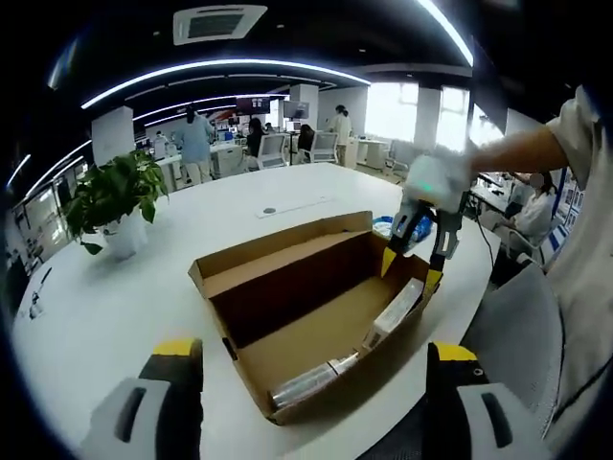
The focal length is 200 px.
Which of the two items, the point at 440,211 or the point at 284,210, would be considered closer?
the point at 440,211

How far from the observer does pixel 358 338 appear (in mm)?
270

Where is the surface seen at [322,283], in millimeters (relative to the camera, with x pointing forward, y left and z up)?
(328, -10, -55)

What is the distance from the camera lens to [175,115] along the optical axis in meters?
4.070

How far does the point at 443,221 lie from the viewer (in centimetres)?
23.3

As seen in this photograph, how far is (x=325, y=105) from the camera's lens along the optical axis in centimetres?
523.4

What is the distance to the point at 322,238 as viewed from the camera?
46.2cm

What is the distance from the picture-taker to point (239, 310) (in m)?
0.244

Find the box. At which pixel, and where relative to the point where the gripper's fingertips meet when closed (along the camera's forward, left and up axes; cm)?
(317,307), offset (19.4, -0.5, -4.2)

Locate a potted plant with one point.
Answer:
(110,196)

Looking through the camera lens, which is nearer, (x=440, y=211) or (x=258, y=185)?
(x=440, y=211)

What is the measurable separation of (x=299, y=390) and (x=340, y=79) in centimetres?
614.5

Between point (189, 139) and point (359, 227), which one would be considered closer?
point (359, 227)

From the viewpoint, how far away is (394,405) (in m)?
0.183

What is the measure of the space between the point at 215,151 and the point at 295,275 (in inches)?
118.52

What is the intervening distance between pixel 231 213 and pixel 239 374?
55.4cm

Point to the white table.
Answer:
[115, 307]

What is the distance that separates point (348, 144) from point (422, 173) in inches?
147.10

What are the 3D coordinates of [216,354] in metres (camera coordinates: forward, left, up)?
(0.236, 0.142, -0.149)

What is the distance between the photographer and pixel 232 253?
1.207 feet
